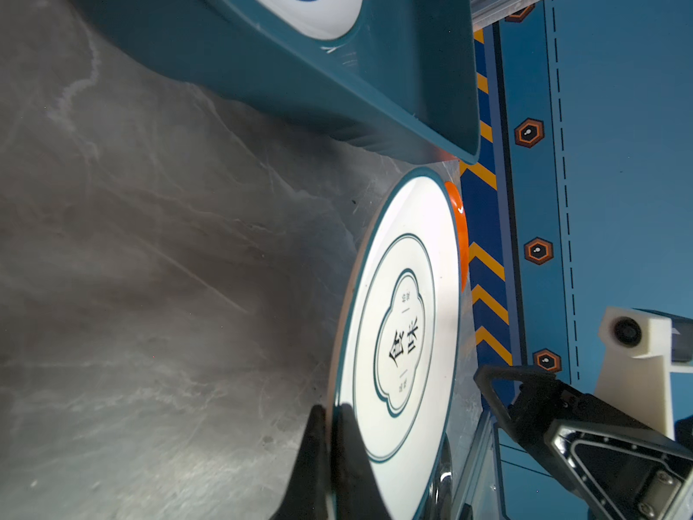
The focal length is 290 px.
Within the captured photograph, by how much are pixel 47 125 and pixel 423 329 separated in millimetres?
202

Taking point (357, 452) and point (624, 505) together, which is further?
point (624, 505)

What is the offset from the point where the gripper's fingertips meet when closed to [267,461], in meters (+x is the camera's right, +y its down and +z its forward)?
(-0.039, 0.056, 0.068)

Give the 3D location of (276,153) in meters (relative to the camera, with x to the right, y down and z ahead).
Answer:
(-0.044, -0.061, 0.176)

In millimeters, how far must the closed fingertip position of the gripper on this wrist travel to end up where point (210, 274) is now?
86

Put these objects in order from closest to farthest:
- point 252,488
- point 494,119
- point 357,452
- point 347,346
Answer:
point 357,452
point 347,346
point 252,488
point 494,119

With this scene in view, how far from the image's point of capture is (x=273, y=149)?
17.5 cm

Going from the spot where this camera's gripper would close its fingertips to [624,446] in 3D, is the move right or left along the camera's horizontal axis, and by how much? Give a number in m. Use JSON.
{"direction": "right", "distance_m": 0.174}

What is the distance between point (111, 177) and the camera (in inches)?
4.21

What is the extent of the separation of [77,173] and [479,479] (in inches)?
27.24

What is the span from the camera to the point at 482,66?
548 millimetres

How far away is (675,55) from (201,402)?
68.4 cm

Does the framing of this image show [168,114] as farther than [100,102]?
Yes

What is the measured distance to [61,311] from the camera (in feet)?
0.310

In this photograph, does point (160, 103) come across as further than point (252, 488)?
No

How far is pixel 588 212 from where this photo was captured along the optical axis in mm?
505

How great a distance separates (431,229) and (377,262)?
0.069 metres

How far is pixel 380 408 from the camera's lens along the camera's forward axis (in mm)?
148

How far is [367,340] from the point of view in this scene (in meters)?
0.131

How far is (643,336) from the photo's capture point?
22.3cm

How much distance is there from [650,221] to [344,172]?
20.53 inches

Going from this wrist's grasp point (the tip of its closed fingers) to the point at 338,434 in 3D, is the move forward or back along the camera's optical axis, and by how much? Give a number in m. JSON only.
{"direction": "back", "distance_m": 0.017}

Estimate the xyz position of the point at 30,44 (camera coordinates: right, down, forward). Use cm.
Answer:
(-10.5, -6.7, 9.0)

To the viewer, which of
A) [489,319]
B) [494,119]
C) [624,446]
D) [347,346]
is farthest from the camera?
[489,319]

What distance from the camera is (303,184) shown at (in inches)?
7.74

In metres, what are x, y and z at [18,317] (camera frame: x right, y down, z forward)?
(-0.103, 0.017, 0.086)

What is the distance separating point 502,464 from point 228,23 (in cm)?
83.3
